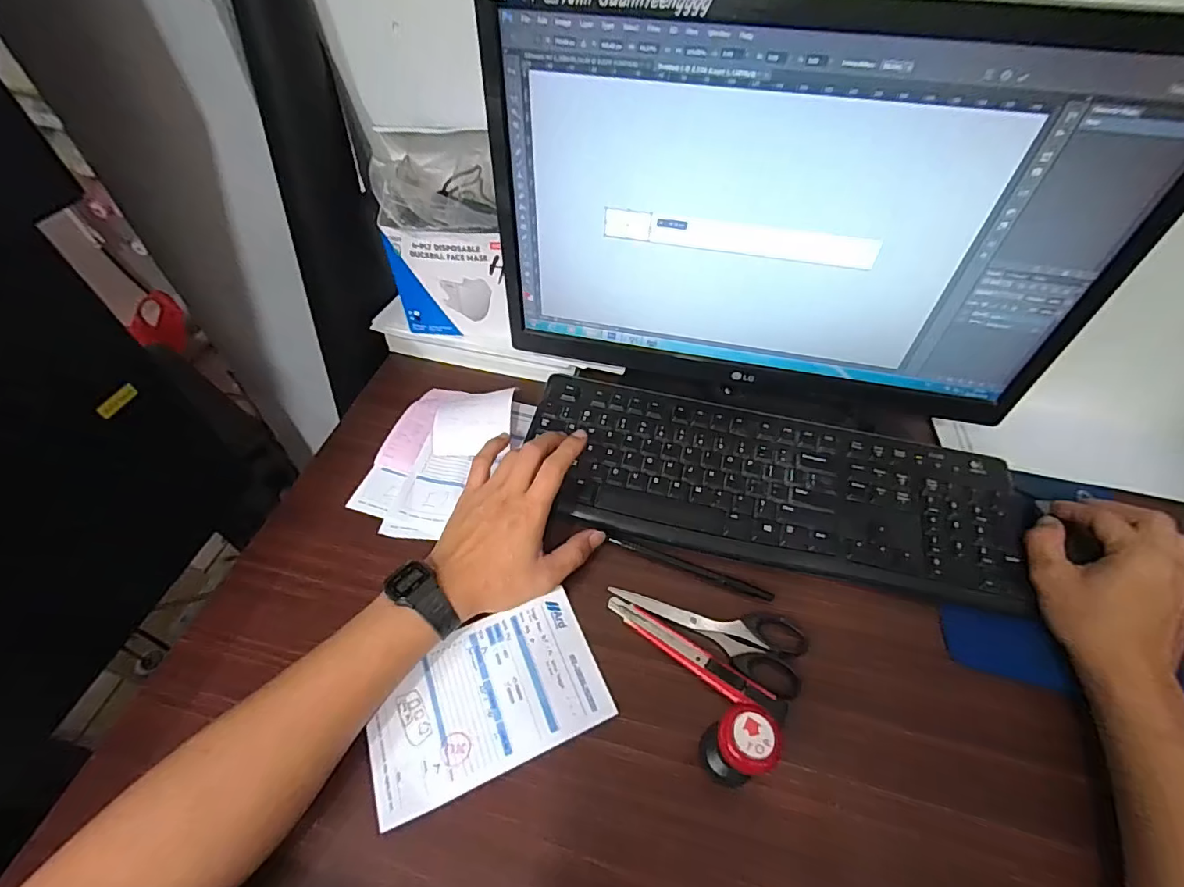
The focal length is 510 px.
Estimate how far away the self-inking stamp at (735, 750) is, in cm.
31.7
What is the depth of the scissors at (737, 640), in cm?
40.1
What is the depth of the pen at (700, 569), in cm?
43.2
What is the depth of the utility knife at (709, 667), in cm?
37.9
